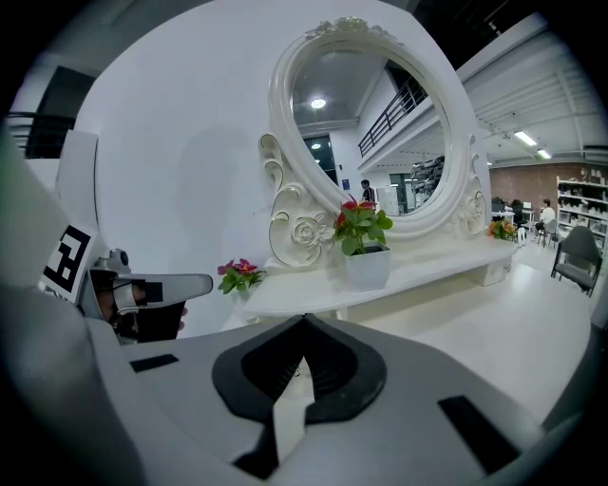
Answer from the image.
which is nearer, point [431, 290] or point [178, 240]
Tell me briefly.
Point [431, 290], I think.
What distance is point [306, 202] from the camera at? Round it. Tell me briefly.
Looks like 12 inches.
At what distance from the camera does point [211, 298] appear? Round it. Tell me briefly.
The camera is 15 inches from point [211, 298].
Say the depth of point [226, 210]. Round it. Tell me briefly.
It's roughly 13 inches from the lens.
